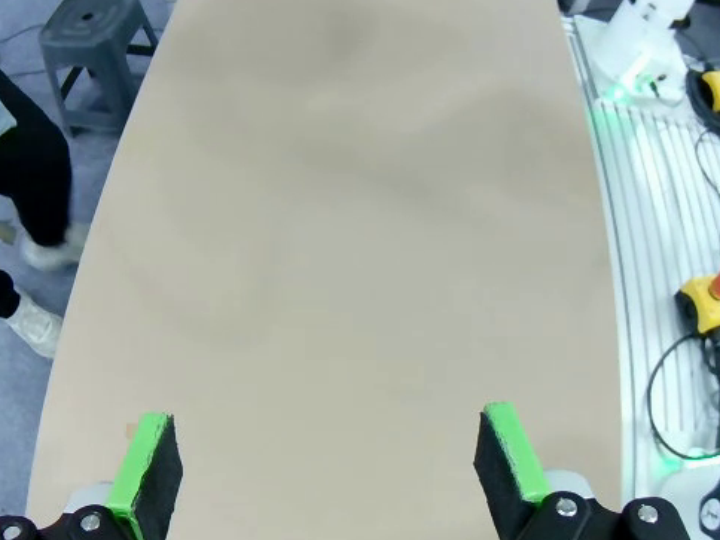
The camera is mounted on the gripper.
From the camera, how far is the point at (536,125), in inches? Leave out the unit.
27
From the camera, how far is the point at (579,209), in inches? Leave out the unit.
25
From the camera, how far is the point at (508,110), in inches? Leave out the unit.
27
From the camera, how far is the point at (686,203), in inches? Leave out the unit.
33
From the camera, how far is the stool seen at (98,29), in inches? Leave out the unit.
50
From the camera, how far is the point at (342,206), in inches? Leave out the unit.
23
